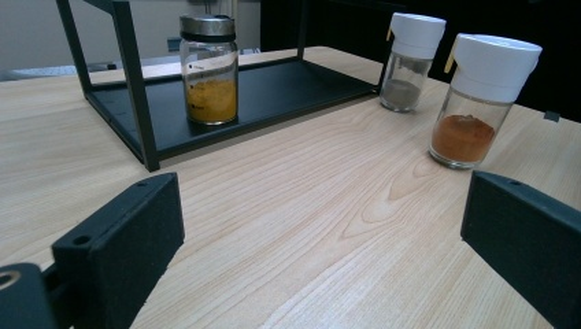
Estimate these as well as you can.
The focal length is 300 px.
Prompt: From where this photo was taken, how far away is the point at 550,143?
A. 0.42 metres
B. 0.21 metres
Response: A

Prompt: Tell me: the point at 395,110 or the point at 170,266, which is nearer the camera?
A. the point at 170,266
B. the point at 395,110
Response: A

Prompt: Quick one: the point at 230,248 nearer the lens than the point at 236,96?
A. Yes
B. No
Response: A

